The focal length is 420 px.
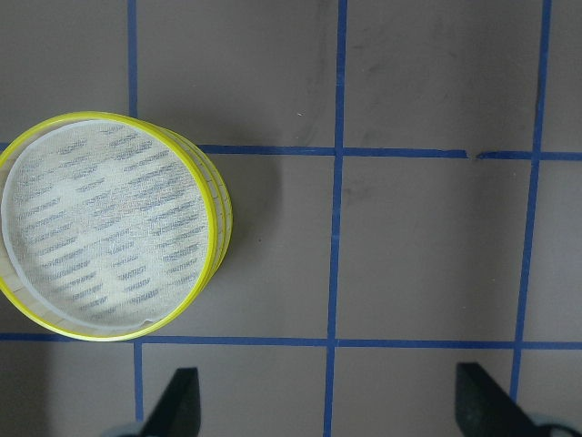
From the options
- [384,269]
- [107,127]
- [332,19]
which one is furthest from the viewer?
[384,269]

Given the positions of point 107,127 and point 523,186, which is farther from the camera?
point 523,186

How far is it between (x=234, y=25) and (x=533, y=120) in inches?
14.51

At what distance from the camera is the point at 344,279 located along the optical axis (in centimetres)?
52.2

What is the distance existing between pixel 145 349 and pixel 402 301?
330mm

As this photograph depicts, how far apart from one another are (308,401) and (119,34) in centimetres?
50.4

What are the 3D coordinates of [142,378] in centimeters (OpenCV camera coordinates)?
(-19.8, 20.8, 53.7)

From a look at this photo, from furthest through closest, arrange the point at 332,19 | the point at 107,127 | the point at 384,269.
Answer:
the point at 384,269
the point at 332,19
the point at 107,127

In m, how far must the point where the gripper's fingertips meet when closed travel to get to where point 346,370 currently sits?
0.41

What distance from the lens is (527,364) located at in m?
0.54

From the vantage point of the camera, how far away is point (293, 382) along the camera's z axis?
53.9cm

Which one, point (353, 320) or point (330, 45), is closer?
point (330, 45)

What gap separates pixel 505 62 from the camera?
1.602 ft

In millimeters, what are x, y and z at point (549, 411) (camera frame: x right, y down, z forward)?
(331, 255, 545)

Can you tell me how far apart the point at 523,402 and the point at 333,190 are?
0.37 metres

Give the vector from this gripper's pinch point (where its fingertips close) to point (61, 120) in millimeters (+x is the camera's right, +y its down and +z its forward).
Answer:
(-217, -144, 209)

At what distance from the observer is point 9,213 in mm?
402

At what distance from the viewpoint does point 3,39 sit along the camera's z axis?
483 mm

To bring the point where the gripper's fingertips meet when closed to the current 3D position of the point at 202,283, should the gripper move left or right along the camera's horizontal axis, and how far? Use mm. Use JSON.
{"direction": "left", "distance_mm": 100}

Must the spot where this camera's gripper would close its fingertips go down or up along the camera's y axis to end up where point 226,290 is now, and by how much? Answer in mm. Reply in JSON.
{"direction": "down", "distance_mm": 33}

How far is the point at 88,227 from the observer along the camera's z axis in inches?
16.70

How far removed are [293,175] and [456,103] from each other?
8.24 inches

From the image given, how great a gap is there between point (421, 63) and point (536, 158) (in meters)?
0.18

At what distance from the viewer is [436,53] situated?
0.49 m

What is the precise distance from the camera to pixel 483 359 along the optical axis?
0.54 metres

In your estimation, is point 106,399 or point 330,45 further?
point 106,399

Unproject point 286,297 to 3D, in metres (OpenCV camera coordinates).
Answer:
(-0.012, 0.102, 0.524)
